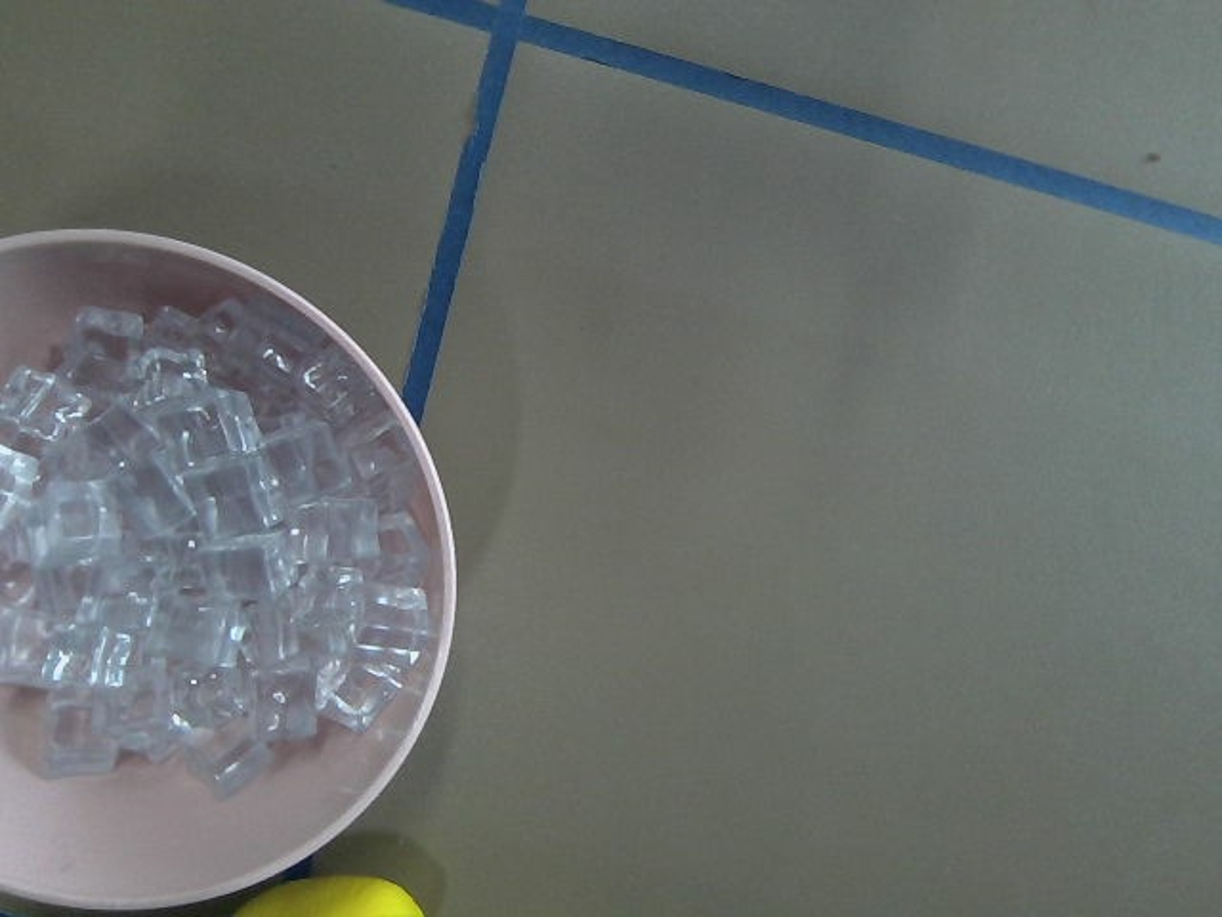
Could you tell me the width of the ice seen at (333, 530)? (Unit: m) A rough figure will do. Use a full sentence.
To grasp the ice seen at (333, 530), the gripper must open about 0.03 m.
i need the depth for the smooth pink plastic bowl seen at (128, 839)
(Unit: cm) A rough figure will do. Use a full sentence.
From the viewpoint of this photo, the smooth pink plastic bowl seen at (128, 839) is 29 cm away.
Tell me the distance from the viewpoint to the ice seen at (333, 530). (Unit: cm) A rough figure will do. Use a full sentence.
Relative to the camera, the ice seen at (333, 530) sits at a depth of 29 cm.
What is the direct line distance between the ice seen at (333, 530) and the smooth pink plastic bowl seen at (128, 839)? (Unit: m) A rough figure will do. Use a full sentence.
The distance of the ice seen at (333, 530) from the smooth pink plastic bowl seen at (128, 839) is about 0.12 m.
